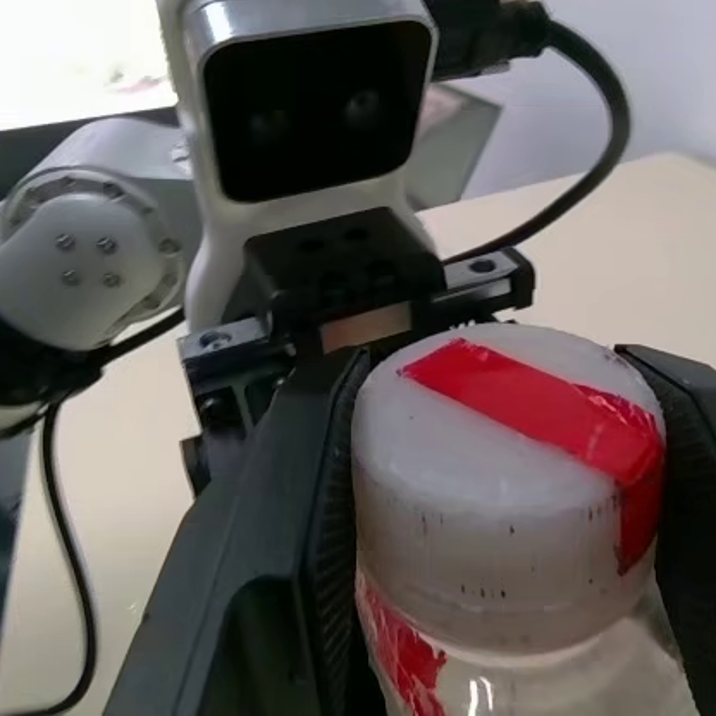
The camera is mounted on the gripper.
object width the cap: 1.3 inches.
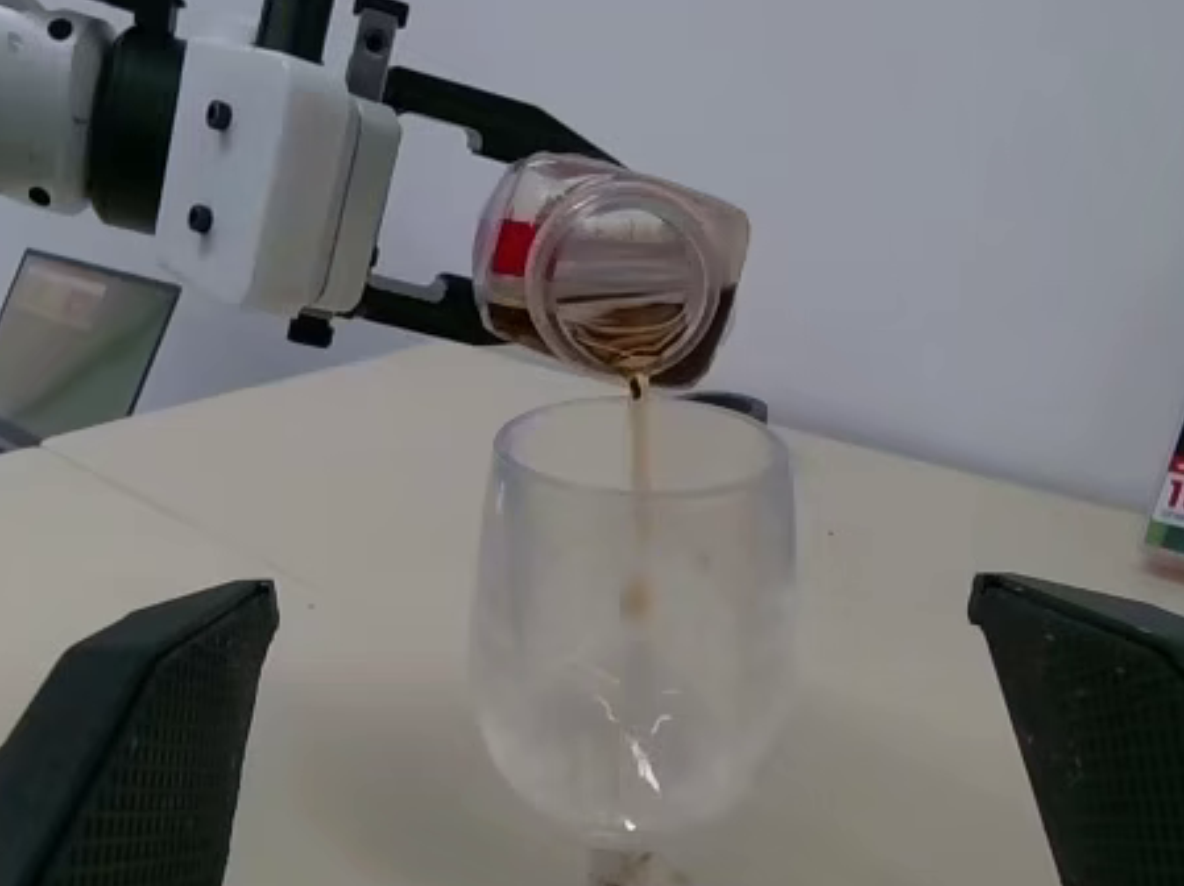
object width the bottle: 2.1 inches.
